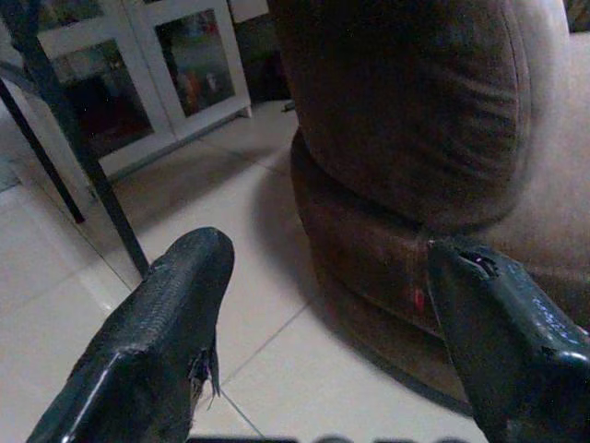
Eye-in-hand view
From the lens, the floor at (277,278) is about eighty-seven centimetres away.
The spot at pixel (560,158) has a depth from the camera of forty centimetres.
Comparing the spot at pixel (337,234) with the spot at pixel (500,359), the object at greater depth is the spot at pixel (337,234).
From the viewpoint of this photo, the spot at pixel (302,66) is forty-one centimetres away.
From the viewpoint of this photo, the spot at pixel (383,279) is forty-seven centimetres away.
Comparing the spot at pixel (414,387) and the spot at pixel (515,62), the smaller distance from the camera belongs to the spot at pixel (515,62).
